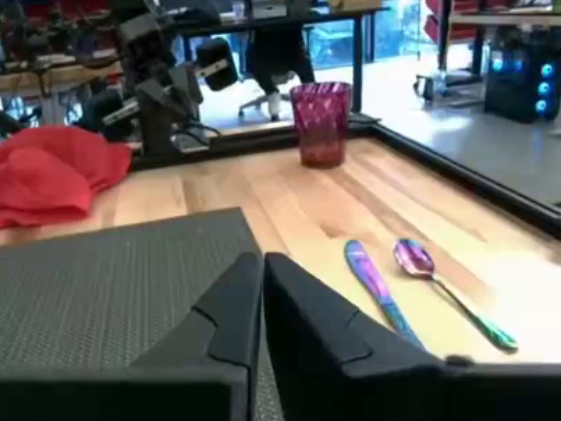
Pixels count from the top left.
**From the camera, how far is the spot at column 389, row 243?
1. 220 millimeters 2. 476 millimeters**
2

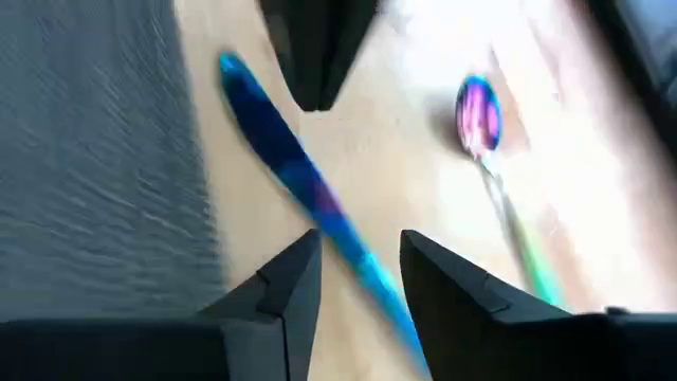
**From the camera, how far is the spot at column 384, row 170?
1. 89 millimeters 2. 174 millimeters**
2

